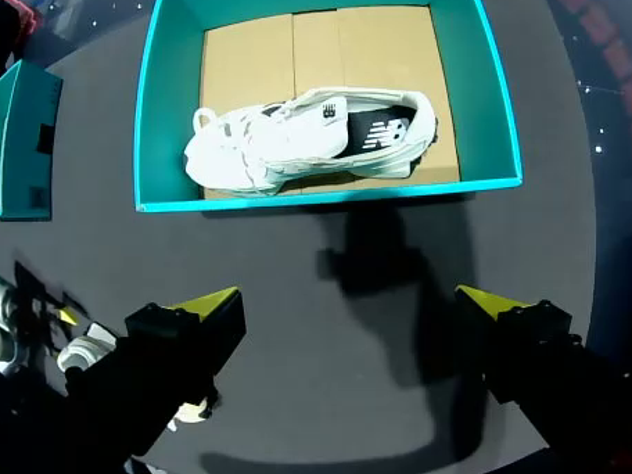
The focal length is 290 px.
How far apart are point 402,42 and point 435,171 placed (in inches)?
7.52

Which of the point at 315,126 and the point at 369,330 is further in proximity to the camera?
the point at 369,330

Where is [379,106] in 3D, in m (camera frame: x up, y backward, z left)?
(0.142, -0.292, -0.067)

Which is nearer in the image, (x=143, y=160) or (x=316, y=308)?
(x=143, y=160)

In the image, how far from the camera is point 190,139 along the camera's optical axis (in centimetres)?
35.2

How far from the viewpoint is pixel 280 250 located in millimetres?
383

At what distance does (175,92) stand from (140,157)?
11.2 centimetres

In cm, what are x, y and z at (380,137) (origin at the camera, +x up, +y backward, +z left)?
(11.0, -30.8, -7.1)

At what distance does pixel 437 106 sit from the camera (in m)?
0.338

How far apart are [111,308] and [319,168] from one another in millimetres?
456

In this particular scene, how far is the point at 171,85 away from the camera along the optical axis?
293mm

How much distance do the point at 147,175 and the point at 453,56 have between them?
38.5 centimetres

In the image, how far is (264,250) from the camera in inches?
15.18

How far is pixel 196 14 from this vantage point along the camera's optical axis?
0.312 metres

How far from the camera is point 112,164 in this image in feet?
1.312

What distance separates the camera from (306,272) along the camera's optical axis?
38.3 cm

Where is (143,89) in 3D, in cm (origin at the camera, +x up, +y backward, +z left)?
(14.2, -24.0, 18.6)

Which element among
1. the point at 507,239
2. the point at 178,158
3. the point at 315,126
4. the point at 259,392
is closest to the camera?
the point at 315,126

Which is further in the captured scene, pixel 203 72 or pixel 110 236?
pixel 110 236

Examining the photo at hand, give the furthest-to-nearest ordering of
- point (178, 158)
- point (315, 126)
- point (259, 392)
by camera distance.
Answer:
point (259, 392) > point (178, 158) > point (315, 126)

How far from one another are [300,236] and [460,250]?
8.44 inches

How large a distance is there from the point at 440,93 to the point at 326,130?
0.205m

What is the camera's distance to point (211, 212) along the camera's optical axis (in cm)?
38.8
